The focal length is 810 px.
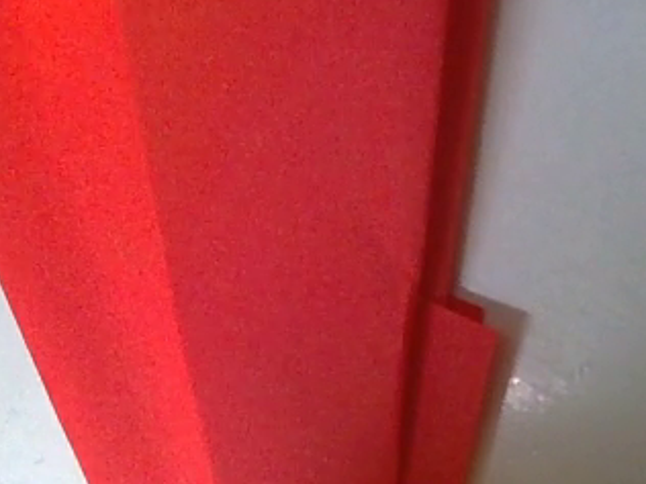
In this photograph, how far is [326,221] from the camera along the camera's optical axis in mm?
76

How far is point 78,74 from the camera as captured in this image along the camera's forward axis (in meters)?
0.096

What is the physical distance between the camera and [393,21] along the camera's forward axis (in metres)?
0.068

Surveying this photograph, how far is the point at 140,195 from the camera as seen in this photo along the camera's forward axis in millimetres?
93

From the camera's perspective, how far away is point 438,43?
6.6 cm

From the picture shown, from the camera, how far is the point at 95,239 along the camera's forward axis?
101 mm

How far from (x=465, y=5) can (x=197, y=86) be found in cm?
3.0

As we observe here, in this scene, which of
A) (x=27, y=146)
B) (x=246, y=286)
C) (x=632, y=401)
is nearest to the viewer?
(x=632, y=401)

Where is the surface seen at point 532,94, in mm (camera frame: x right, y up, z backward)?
(16, 11, -64)

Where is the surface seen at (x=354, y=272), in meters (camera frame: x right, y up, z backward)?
(0.003, -0.003, -0.075)

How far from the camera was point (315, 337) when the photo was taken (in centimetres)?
8.0

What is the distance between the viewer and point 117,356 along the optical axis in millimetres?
103

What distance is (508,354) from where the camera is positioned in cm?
6.8

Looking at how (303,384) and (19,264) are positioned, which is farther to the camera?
(19,264)

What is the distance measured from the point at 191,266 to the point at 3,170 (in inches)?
1.55

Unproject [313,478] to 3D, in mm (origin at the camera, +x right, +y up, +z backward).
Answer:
(-1, -25, -83)

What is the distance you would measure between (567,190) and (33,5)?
6.9cm

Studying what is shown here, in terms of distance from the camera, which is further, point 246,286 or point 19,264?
point 19,264

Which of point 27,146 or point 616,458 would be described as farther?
point 27,146

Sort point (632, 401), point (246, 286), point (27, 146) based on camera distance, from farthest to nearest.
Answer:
point (27, 146)
point (246, 286)
point (632, 401)

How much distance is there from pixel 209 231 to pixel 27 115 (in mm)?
35

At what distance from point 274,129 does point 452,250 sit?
21 millimetres
